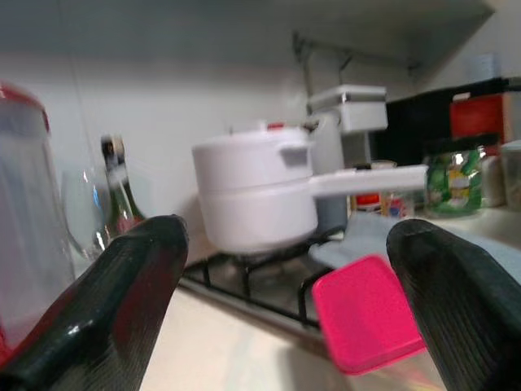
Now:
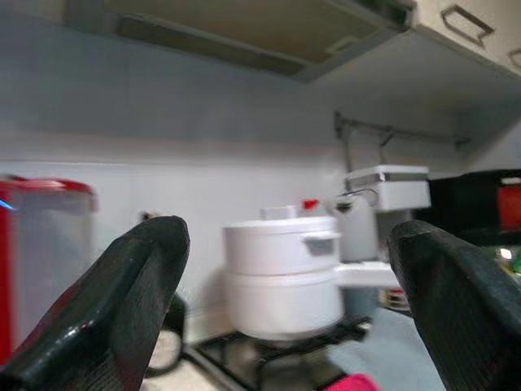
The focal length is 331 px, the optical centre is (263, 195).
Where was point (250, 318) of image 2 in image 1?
[229, 233]
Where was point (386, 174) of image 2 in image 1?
[347, 95]
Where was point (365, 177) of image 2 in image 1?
[327, 99]
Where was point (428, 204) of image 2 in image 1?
[386, 125]
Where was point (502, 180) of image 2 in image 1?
[454, 97]
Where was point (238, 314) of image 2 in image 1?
[217, 232]
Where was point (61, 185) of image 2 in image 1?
[2, 91]
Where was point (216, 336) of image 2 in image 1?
[198, 261]
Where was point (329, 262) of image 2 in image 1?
[303, 173]
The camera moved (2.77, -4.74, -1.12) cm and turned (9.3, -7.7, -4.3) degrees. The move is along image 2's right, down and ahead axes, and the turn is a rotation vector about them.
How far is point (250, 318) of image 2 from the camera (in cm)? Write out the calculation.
In image 1: (229, 233)
Lens distortion: small
Corrected for the turn = (229, 233) rotated by (-9.3, 7.7, 4.3) degrees = (268, 288)
Disparity in y = 288 − 318 = -30 px
Pixels from centre = 288 − 195 = 93 px
Depth = (focal length × move down − pixels from centre × move ahead) ÷ disparity = (331 × (-4.74) − 93 × (-1.12)) ÷ (-30) = (-1568.94 − (-104.16)) ÷ (-30) = -1464.78 ÷ (-30) = 48.8 cm
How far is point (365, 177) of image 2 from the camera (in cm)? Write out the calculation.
In image 1: (327, 99)
Lens distortion: small
Corrected for the turn = (327, 99) rotated by (-9.3, 7.7, 4.3) degrees = (377, 159)
Disparity in y = 159 − 177 = -18 px
Pixels from centre = 159 − 195 = -36 px
Depth = (focal length × move down − pixels from centre × move ahead) ÷ disparity = (331 × (-4.74) − (-36) × (-1.12)) ÷ (-18) = (-1568.94 − 40.32) ÷ (-18) = -1609.26 ÷ (-18) = 89.4 cm
